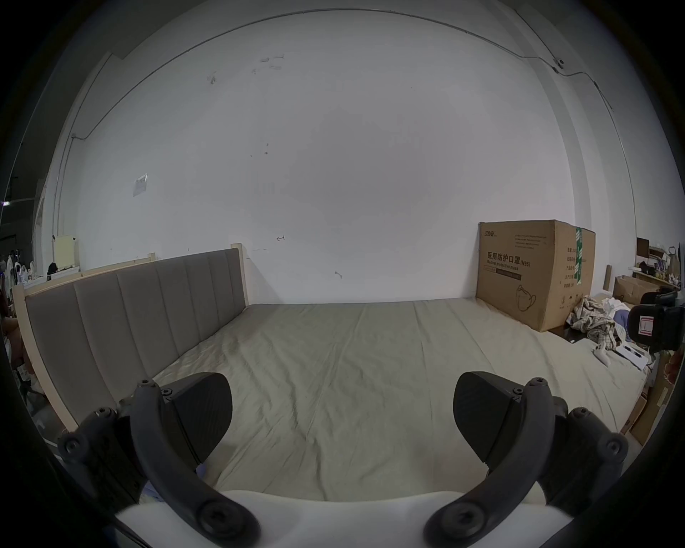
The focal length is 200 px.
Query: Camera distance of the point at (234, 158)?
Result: 103.5 cm.
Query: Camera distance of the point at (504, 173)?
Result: 99.2 cm.
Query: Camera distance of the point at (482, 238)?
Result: 108.5 cm.
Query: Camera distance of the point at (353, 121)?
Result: 98.3 cm.
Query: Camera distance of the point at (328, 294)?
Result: 118.3 cm.
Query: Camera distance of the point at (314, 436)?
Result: 31.8 cm.
